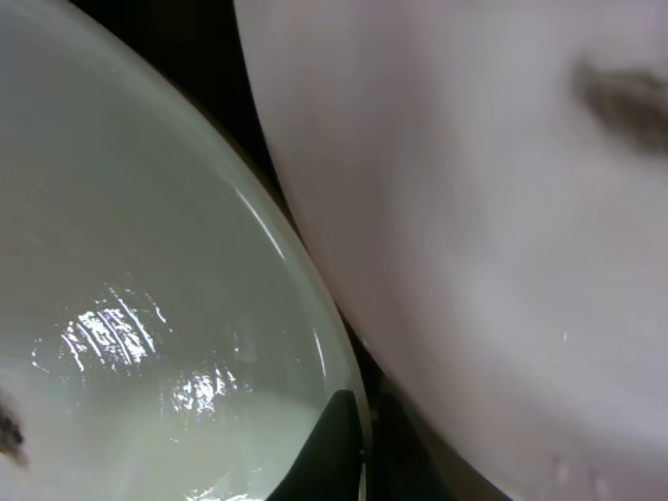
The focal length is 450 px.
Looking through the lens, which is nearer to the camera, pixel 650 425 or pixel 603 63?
pixel 603 63

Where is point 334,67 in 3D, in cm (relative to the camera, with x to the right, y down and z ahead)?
(0.0, -3.1, 7.6)

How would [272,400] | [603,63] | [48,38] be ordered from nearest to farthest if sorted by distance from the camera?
[603,63]
[48,38]
[272,400]

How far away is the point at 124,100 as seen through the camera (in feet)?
0.29

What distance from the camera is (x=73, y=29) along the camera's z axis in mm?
85

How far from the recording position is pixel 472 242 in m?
0.08

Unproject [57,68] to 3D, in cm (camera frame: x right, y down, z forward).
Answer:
(-5.2, -3.4, 8.9)

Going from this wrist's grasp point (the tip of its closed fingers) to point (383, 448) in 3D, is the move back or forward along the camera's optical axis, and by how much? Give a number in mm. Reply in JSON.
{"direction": "back", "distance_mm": 25}

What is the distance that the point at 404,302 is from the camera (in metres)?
0.09

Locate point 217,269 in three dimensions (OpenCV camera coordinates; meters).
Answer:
(-0.024, 0.004, 0.097)

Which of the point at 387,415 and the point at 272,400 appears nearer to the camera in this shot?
the point at 387,415

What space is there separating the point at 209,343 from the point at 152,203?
33 millimetres

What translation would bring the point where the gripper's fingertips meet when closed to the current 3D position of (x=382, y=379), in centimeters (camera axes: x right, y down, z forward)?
(0.4, -0.6, 0.4)

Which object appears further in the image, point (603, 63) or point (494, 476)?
point (494, 476)

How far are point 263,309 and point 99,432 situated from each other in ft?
0.21

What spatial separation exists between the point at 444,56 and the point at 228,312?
6.7cm

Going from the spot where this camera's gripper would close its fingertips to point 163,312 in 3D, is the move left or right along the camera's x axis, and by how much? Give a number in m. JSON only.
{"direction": "left", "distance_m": 0.045}

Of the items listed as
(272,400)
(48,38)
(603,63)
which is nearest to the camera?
(603,63)

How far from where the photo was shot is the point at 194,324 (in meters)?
0.10

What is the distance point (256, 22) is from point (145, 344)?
0.08 meters

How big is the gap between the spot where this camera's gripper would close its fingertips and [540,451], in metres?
0.04

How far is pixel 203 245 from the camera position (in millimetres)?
96

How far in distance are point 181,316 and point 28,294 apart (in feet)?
0.13

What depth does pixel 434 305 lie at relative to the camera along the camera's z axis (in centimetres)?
8.9

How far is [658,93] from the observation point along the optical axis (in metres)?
0.07

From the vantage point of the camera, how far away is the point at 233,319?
10.1 cm

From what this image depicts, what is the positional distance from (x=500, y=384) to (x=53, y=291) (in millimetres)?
103
